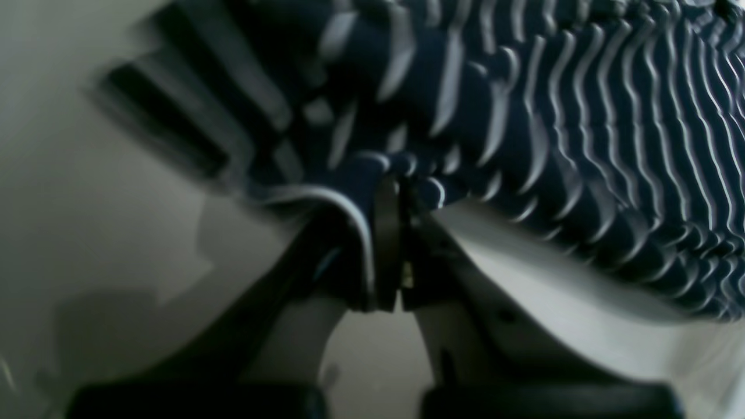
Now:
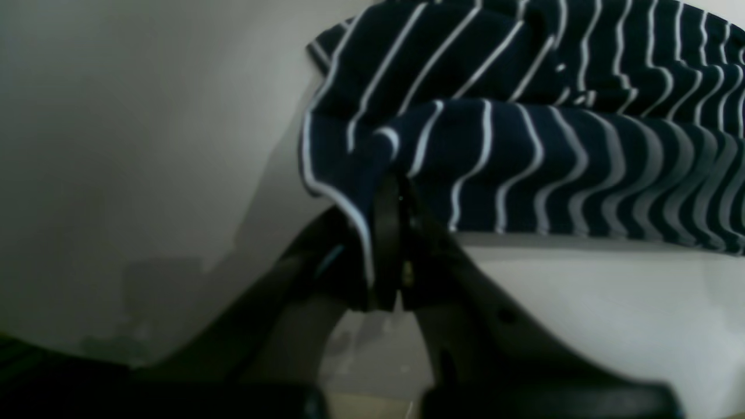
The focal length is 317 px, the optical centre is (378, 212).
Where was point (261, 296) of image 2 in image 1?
on the gripper
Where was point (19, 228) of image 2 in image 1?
out of view
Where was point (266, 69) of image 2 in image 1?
[34, 91]
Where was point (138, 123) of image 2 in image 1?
out of view
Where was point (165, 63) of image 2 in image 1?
out of view
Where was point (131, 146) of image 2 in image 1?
out of view
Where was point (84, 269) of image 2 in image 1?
out of view
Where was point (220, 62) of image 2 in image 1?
out of view
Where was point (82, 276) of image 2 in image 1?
out of view
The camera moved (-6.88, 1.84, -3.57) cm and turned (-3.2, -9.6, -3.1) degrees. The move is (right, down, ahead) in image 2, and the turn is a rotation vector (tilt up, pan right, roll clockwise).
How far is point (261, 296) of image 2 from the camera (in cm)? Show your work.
Match in image 1: it moves with the camera, so can't triangulate
Estimated depth ≈ 6.5 cm
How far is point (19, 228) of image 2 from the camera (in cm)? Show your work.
Match in image 1: out of view, so can't triangulate
Estimated depth ≈ 22.1 cm
